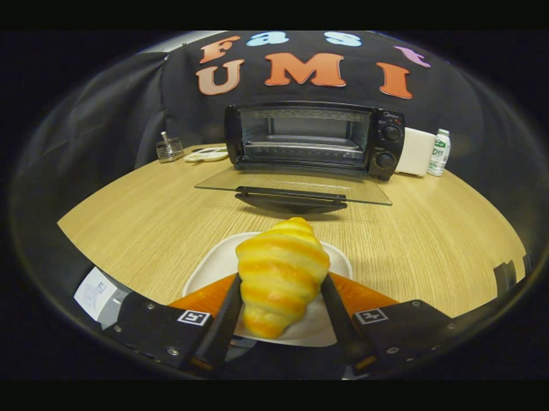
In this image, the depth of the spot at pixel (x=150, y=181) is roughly 45.8 centimeters.
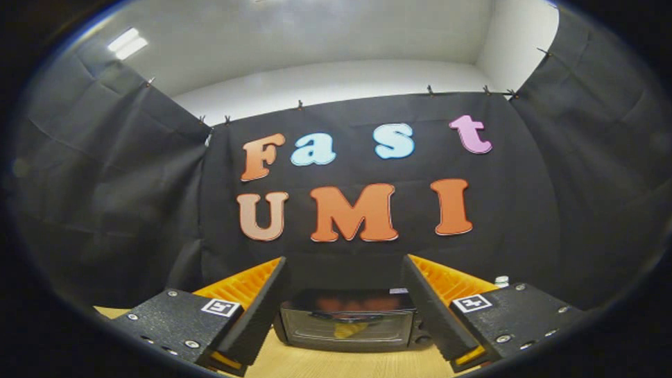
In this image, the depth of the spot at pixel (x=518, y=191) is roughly 81.9 centimeters.
